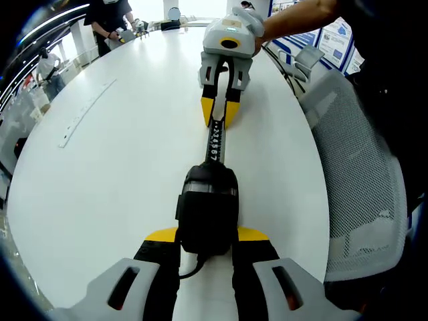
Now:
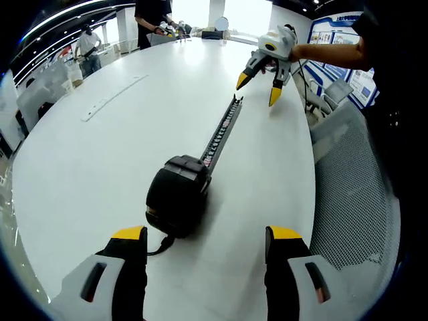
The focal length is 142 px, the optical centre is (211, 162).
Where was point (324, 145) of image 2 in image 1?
[315, 114]
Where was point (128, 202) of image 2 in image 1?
[140, 228]
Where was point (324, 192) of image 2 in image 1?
[326, 161]
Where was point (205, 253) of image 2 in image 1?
hidden
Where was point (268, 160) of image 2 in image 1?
[270, 141]
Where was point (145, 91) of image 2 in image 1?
[118, 97]
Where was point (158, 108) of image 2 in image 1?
[138, 110]
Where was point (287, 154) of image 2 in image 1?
[286, 131]
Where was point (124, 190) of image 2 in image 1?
[131, 215]
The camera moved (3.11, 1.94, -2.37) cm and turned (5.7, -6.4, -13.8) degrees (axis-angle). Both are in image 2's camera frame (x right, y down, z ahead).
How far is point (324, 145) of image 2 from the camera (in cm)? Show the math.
In image 1: (315, 114)
Lens distortion: too large to triangulate
Depth by eye ~ 29.6 cm
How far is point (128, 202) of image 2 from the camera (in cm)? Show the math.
In image 1: (140, 228)
Lens distortion: too large to triangulate
Depth by eye ~ 18.7 cm
